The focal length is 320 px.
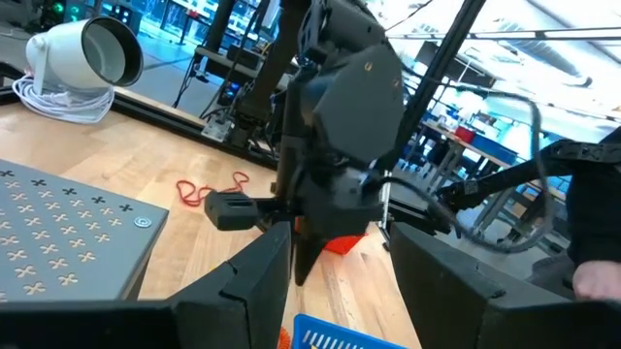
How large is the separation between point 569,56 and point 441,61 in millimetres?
4098

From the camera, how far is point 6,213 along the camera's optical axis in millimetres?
155

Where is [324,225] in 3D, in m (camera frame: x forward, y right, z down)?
(0.262, 0.010, 0.039)

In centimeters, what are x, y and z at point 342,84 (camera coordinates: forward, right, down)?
(20.9, 1.9, -6.2)

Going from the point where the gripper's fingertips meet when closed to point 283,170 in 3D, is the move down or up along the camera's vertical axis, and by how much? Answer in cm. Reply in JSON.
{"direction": "up", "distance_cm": 2.7}

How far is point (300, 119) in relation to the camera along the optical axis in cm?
27.8

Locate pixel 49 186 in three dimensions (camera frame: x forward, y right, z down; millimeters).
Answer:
(183, -156, 5)

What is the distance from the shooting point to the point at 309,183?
27.6 cm

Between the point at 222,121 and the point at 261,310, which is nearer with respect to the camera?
the point at 261,310

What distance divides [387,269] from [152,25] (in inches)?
180.53

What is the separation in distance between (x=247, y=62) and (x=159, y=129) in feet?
1.78

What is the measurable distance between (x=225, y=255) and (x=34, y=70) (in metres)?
0.46

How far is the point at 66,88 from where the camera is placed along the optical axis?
1.770 feet

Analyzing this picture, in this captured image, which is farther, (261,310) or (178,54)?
(178,54)

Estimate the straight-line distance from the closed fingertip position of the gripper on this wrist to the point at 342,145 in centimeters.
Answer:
11.2

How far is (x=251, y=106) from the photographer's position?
2.278 ft

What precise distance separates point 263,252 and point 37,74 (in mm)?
652

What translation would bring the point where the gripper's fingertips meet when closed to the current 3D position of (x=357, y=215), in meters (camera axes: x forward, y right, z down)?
(0.152, 0.027, 0.012)

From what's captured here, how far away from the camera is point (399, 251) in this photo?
0.10 metres

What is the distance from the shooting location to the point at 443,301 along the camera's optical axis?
71mm

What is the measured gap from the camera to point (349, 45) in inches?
10.88

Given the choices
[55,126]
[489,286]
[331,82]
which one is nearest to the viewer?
[489,286]

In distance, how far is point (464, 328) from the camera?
0.06m

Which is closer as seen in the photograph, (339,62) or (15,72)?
(339,62)

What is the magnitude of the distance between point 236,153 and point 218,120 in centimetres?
13.6

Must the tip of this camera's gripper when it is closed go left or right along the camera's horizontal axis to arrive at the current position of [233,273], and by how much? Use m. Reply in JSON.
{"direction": "left", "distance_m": 0.027}

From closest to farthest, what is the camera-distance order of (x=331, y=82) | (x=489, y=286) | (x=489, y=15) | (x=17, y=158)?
(x=489, y=286) → (x=331, y=82) → (x=17, y=158) → (x=489, y=15)
